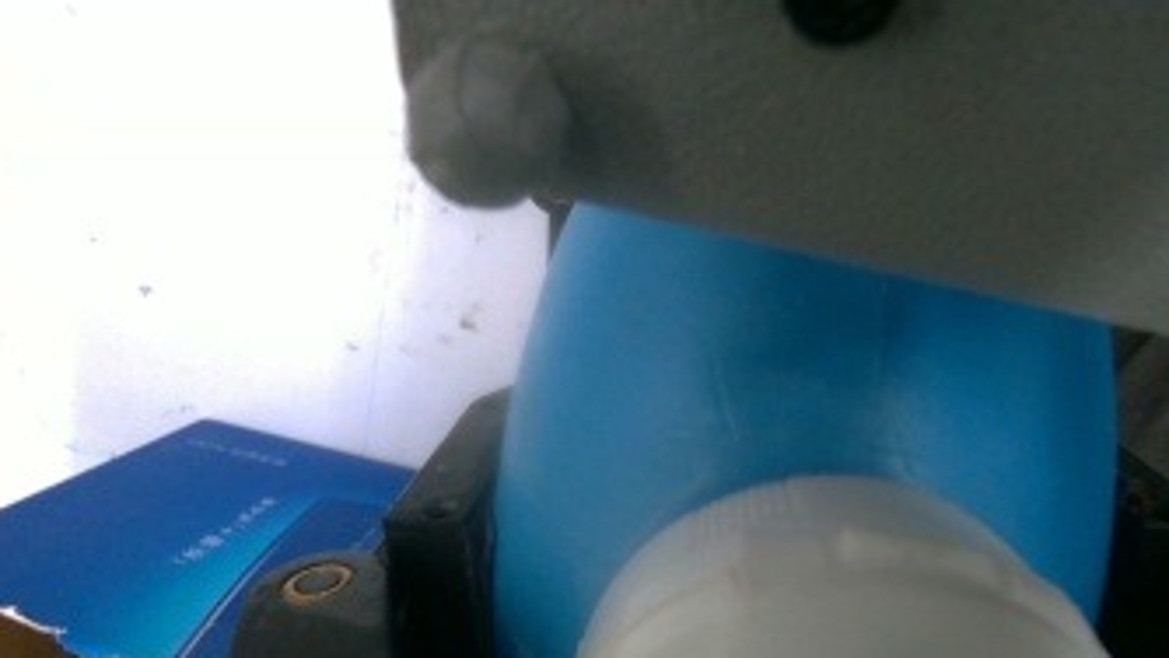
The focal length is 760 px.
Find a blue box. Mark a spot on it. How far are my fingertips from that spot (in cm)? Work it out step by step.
Where the fingertips would meet: at (752, 430), depth: about 11.2 cm
Blue box: at (166, 533), depth: about 28.2 cm
Ahead = object depth - fingertip depth = 28.2 - 11.2 = 17.0 cm
Right of the fingertips: about -20.3 cm
Down from the fingertips: about 4.9 cm
Straight-line distance = sqrt(ahead^2 + right^2 + down^2) = sqrt(17.0^2 + (-20.3)^2 + 4.9^2) = 26.9 cm
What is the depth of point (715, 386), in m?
0.070
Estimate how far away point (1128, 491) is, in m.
0.080
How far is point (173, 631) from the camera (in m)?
0.236
